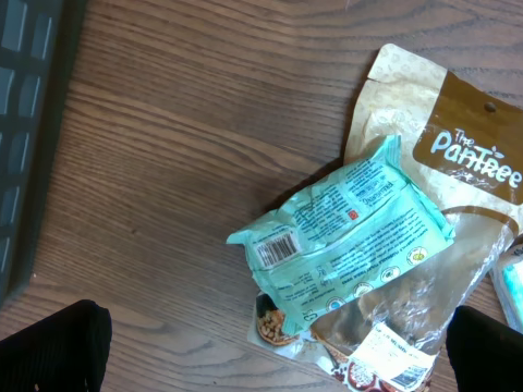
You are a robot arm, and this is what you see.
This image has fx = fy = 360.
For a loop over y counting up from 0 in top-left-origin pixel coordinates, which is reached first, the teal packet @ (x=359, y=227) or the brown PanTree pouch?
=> the brown PanTree pouch
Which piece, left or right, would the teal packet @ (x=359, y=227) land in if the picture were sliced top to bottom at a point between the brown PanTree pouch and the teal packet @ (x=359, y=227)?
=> left
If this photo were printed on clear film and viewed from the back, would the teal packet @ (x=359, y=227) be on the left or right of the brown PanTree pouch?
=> right
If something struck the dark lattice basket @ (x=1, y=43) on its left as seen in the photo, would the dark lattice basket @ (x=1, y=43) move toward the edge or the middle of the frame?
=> the middle
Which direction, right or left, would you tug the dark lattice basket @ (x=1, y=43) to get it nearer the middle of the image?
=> right
